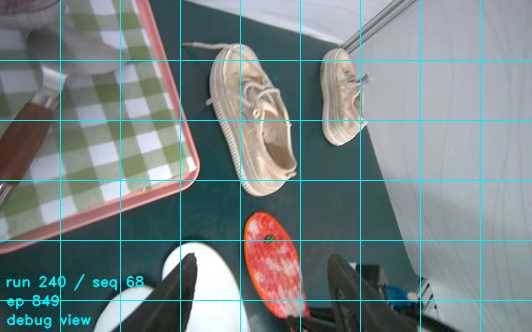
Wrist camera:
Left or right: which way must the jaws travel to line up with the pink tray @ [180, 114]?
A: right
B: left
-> B
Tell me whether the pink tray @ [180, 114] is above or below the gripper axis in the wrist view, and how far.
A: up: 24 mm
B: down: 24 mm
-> A
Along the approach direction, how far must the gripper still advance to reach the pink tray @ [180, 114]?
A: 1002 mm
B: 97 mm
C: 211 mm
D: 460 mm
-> C
